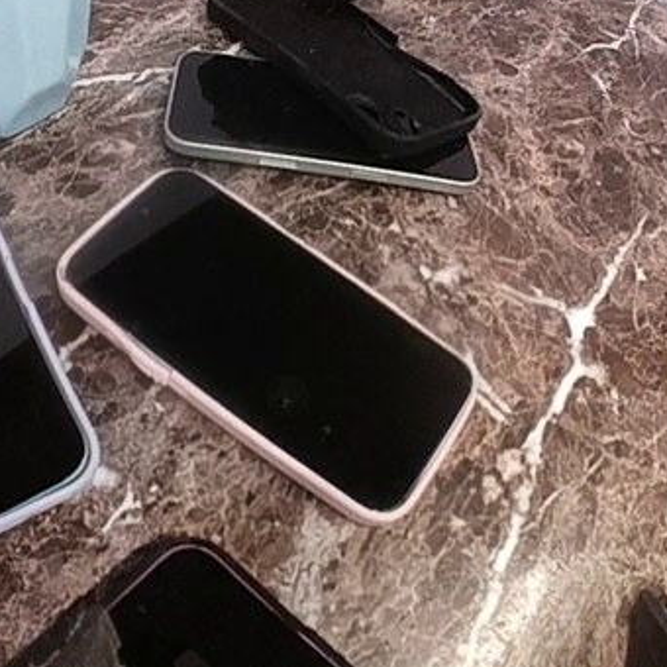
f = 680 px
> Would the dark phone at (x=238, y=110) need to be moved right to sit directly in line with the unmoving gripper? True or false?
True.
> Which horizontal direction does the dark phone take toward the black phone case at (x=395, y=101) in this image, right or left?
right
